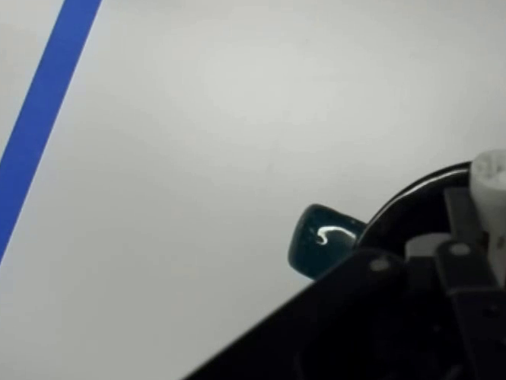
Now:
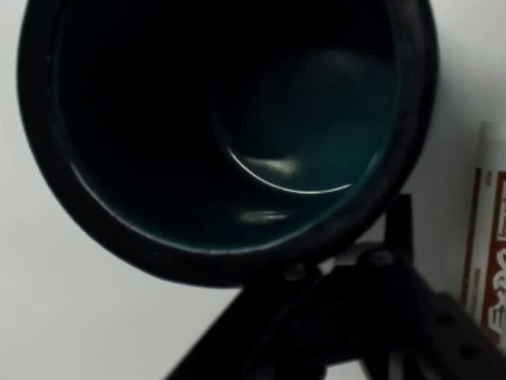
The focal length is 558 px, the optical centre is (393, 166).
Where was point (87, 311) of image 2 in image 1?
out of view
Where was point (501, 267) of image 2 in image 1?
out of view
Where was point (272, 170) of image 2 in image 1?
out of view
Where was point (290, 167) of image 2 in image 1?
out of view
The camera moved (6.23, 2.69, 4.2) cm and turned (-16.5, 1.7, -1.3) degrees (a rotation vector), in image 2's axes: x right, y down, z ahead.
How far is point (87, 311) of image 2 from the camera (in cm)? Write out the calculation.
Same point in image 1: out of view, so can't triangulate
Depth ≈ 24.1 cm
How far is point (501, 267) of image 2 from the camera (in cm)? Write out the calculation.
Same point in image 1: out of view, so can't triangulate
Depth ≈ 20.9 cm
